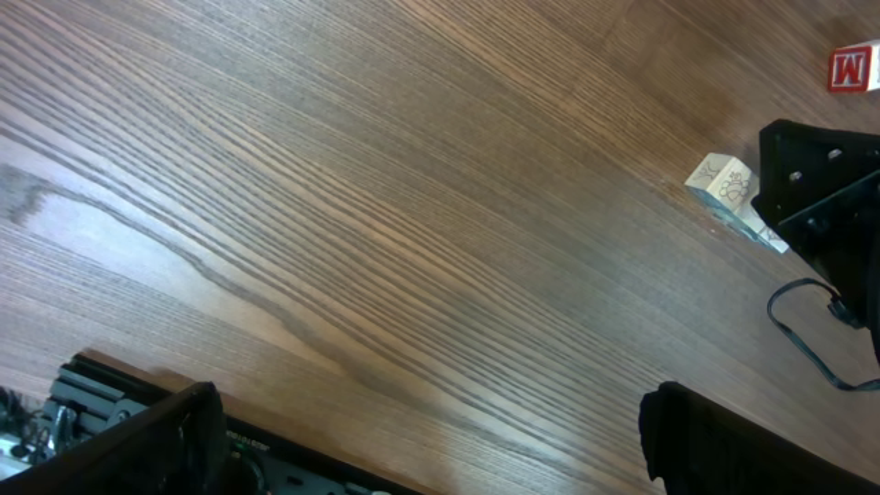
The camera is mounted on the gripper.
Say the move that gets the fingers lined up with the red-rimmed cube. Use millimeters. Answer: right 295 millimeters, up 44 millimeters
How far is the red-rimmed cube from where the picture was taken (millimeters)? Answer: around 315 millimeters
